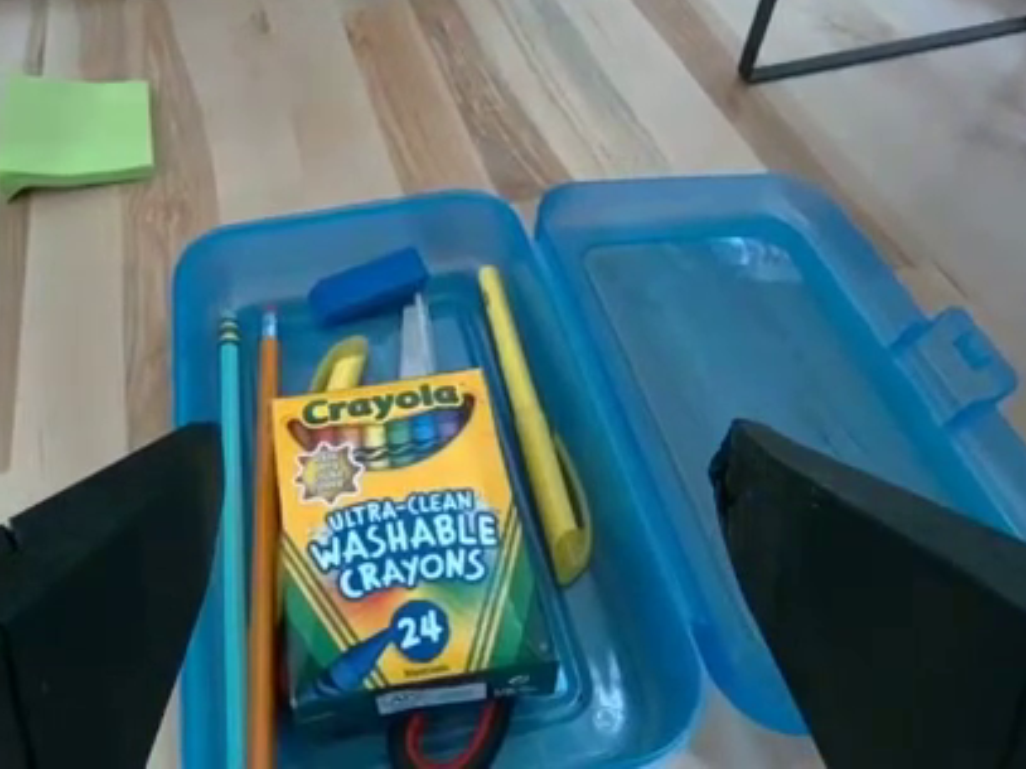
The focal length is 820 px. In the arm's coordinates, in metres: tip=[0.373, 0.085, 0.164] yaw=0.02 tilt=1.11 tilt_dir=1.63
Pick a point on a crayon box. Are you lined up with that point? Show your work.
Crayon box: at (402, 530)
Going straight down, the gripper lands: below the image
Gap right in the image: about -0.019 m
Gap up in the image: about 0.058 m
Image right, in the arm's axes = (cos(yaw), sin(yaw)) = (cos(0.02), sin(0.02)) = (1.000, 0.020)
Image up, in the arm's axes = (-sin(yaw), cos(yaw)) = (-0.020, 1.000)
Move = gap right * image right + gap up * image up = -0.019 * (1.000, 0.020) + 0.058 * (-0.020, 1.000) = (-0.020, 0.058) m
Goal = tip + move = (0.373, 0.085) + (-0.020, 0.058) = (0.353, 0.143) m
Distance to move = sqrt((-0.020)^2 + 0.058^2) = 0.061 m
Lined up (within 0.02 m)? 0.061 >= 0.02, so no
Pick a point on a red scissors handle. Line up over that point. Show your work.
Red scissors handle: at (439, 732)
Going straight down, the gripper lands: below the image
Gap right in the image: about -0.011 m
Gap up in the image: about 0.013 m
Image right, in the arm's axes = (cos(yaw), sin(yaw)) = (cos(0.02), sin(0.02)) = (1.000, 0.020)
Image up, in the arm's axes = (-sin(yaw), cos(yaw)) = (-0.020, 1.000)
Move = gap right * image right + gap up * image up = -0.011 * (1.000, 0.020) + 0.013 * (-0.020, 1.000) = (-0.011, 0.013) m
Goal = tip + move = (0.373, 0.085) + (-0.011, 0.013) = (0.362, 0.098) m
Distance to move = sqrt((-0.011)^2 + 0.013^2) = 0.017 m
Lined up already (within 0.02 m)? 0.017 < 0.02, so yes
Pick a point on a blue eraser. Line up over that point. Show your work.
Blue eraser: at (371, 283)
Going straight down, the gripper lands: below the image
Gap right in the image: about -0.033 m
Gap up in the image: about 0.185 m
Image right, in the arm's axes = (cos(yaw), sin(yaw)) = (cos(0.02), sin(0.02)) = (1.000, 0.020)
Image up, in the arm's axes = (-sin(yaw), cos(yaw)) = (-0.020, 1.000)
Move = gap right * image right + gap up * image up = -0.033 * (1.000, 0.020) + 0.185 * (-0.020, 1.000) = (-0.037, 0.184) m
Goal = tip + move = (0.373, 0.085) + (-0.037, 0.184) = (0.336, 0.269) m
Distance to move = sqrt((-0.037)^2 + 0.184^2) = 0.188 m
Lined up already (within 0.02 m)? 0.188 >= 0.02, so no
